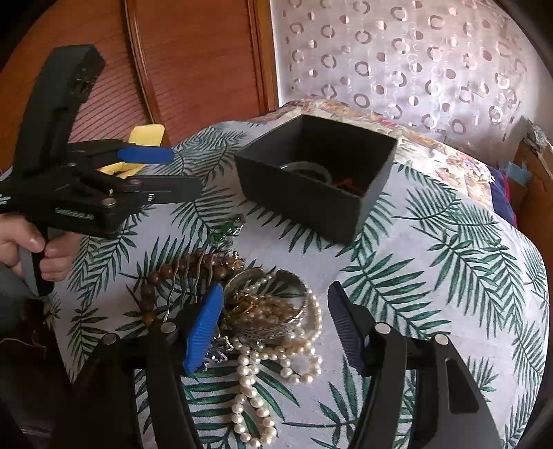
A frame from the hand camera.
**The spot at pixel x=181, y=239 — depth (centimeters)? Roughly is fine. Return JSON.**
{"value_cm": 20}

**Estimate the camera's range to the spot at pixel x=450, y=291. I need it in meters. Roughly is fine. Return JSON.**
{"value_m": 0.13}

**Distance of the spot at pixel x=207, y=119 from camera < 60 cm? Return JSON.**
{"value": false}

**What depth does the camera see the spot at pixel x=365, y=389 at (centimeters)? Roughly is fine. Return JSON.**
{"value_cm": 10}

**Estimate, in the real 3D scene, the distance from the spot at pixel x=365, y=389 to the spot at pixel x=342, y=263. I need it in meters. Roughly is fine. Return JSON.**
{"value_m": 0.10}

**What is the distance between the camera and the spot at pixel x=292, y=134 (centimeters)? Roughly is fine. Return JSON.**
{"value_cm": 24}

